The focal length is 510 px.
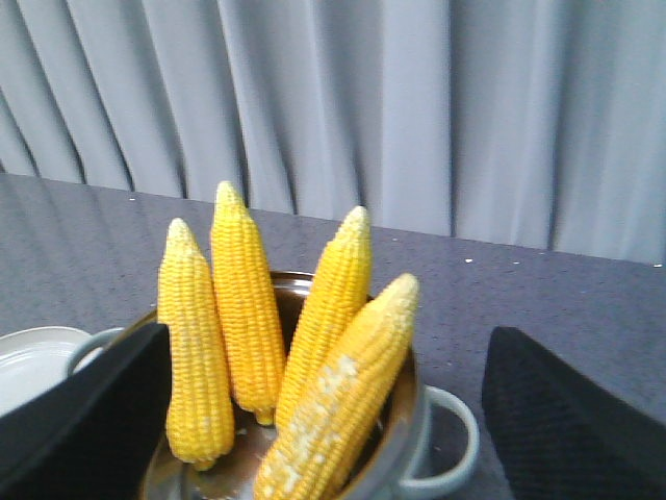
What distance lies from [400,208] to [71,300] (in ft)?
1.50

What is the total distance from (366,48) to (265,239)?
30.4cm

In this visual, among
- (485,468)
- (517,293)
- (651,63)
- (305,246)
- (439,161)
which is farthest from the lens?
(305,246)

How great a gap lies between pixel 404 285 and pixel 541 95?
350 millimetres

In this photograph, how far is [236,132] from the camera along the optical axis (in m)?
0.81

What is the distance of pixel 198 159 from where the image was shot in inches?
33.32

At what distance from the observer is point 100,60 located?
0.81 metres

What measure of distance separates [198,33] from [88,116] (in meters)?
0.29

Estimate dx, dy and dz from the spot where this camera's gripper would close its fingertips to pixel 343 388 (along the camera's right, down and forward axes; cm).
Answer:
(0.7, 6.6, 20.3)

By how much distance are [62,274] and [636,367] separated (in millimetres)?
718

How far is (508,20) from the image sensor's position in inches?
22.42

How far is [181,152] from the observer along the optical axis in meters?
0.88

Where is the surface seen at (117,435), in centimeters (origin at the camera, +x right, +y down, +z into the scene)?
(-3.7, 3.5, 9.0)

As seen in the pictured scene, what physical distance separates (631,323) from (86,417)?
23.09 inches

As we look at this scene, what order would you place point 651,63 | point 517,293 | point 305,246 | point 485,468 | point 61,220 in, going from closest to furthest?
point 485,468 < point 651,63 < point 517,293 < point 305,246 < point 61,220

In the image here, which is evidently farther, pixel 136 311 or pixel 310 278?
pixel 136 311

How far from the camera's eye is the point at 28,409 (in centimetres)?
8.0

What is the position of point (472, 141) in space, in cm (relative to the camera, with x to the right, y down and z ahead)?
(17.7, -11.9, 65.5)

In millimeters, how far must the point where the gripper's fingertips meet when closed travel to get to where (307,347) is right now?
254

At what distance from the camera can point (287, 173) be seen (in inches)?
31.43

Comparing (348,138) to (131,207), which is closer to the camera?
(348,138)

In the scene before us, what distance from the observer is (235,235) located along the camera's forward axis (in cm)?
40.1

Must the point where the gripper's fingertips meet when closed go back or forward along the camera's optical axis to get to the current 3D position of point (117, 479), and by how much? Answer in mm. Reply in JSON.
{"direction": "back", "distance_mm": 30}

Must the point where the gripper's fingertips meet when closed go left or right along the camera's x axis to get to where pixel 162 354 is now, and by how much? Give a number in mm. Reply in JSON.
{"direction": "left", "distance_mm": 36}

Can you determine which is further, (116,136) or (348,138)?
(116,136)

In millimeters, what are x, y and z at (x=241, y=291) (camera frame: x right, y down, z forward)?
(-69, 43, 395)

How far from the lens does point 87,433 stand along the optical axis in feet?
0.26
